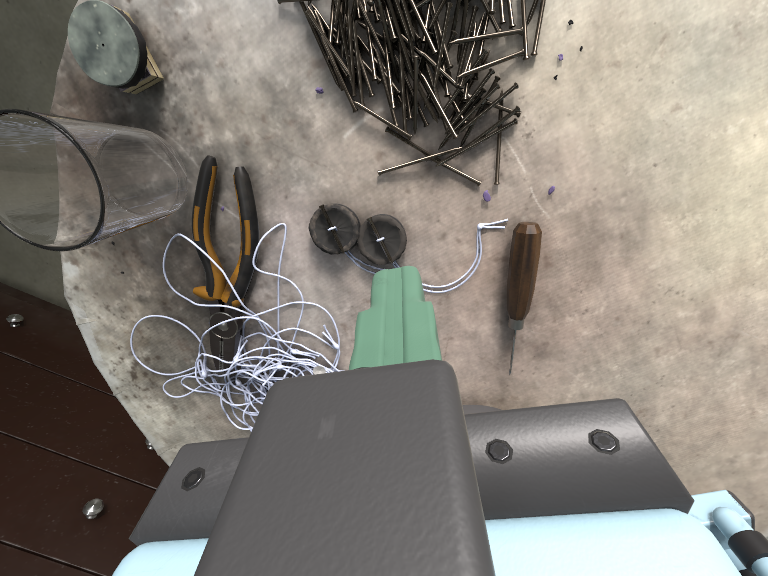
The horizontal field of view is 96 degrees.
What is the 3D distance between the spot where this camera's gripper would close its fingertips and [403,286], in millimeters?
23

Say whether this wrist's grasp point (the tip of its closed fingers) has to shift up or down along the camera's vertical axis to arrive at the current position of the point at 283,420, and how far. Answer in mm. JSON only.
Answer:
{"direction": "down", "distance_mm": 17}

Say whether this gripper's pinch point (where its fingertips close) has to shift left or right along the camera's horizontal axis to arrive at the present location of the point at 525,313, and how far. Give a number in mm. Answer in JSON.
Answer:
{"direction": "right", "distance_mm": 110}

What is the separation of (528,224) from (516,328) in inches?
3.50

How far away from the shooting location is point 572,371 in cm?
32.6

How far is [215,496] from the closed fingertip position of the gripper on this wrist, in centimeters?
10.6

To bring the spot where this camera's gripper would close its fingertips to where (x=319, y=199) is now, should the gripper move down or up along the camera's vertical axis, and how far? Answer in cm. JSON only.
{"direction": "up", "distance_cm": 7.5}

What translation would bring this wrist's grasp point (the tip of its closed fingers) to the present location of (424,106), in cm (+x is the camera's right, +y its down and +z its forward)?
(2.1, -13.1, 8.8)

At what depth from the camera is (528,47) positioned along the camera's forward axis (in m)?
0.24

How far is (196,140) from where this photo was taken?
0.27 meters

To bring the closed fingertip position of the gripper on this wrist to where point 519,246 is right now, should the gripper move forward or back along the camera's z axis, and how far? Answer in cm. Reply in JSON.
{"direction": "forward", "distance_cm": 11.1}

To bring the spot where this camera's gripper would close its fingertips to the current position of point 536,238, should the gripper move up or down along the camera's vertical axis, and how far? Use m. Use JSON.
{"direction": "up", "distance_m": 0.040}

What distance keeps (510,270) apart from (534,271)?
1.8cm

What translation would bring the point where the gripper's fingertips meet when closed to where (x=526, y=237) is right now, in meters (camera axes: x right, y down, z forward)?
(0.101, -0.041, 0.106)

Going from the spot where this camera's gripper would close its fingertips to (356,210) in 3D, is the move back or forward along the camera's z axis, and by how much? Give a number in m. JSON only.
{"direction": "forward", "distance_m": 0.127}

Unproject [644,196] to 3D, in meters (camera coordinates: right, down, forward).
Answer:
(0.199, -0.070, 0.266)

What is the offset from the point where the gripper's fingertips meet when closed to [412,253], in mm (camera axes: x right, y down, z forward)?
(17, -32, 137)

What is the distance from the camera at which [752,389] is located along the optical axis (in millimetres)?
320

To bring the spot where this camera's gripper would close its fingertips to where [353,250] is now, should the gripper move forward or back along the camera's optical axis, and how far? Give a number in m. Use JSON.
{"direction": "forward", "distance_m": 0.140}

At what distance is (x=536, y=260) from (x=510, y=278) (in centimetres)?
2.4
